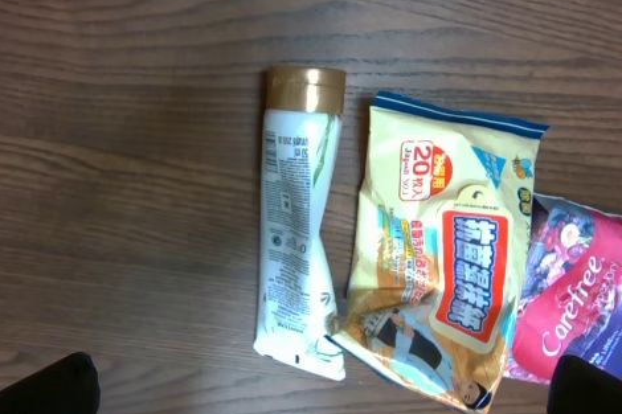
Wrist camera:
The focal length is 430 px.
Question: How long would a straight line from the yellow packet @ (445, 193) to the shiny gold cap @ (305, 87) be? Reply in plain English.
Answer: A straight line from the yellow packet @ (445, 193) to the shiny gold cap @ (305, 87) would be 4.4in long.

Question: Could you tell me the width of the yellow packet @ (445, 193)? Reply in plain English.
Answer: The true width of the yellow packet @ (445, 193) is 4.3in.

Question: width of the shiny gold cap @ (305, 87)? Reply in plain English.
Answer: Side to side, the width of the shiny gold cap @ (305, 87) is about 1.0in.

Question: Which object, the shiny gold cap @ (305, 87) or the yellow packet @ (445, 193), has the longer longest side? Reply in plain English.
Answer: In the comparison of the shiny gold cap @ (305, 87) and the yellow packet @ (445, 193), the larger is the yellow packet.

Question: what depth is the shiny gold cap @ (305, 87) at
Reply in plain English.
Answer: The depth of the shiny gold cap @ (305, 87) is 9.6in.

